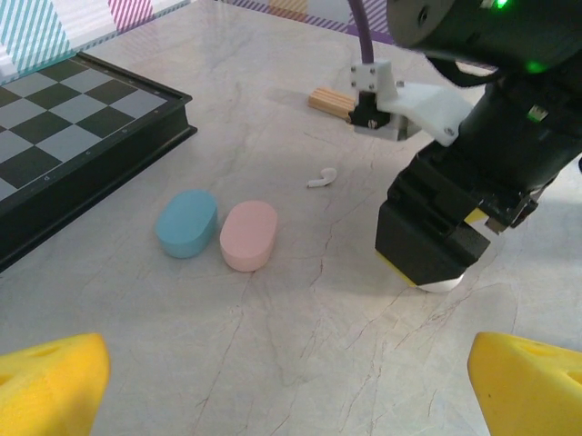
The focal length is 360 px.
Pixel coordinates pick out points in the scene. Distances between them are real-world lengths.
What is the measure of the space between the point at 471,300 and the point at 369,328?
3.36 inches

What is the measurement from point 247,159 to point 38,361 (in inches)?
12.26

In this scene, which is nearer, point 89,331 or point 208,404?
point 208,404

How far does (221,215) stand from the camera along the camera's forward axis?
1.042 feet

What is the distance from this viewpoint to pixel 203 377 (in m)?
0.23

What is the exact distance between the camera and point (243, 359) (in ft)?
0.77

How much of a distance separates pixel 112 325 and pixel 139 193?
0.13 metres

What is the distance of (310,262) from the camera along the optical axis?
0.29 metres

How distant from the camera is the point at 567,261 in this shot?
0.977 feet

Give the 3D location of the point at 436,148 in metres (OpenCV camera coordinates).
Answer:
(0.085, -0.040, 0.200)

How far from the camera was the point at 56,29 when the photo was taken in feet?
1.67

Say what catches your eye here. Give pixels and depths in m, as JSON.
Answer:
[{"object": "white earbud", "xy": [328, 175], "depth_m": 0.352}, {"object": "blue case", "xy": [186, 222], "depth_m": 0.279}]

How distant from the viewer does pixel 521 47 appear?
125 mm

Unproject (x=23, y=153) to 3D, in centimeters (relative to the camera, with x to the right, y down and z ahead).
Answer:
(-22.4, -5.7, 30.2)

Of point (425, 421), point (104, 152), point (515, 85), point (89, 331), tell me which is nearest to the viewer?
point (515, 85)

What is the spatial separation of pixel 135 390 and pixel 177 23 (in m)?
0.59

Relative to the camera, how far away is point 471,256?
19.4 cm

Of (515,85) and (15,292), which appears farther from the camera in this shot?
(15,292)
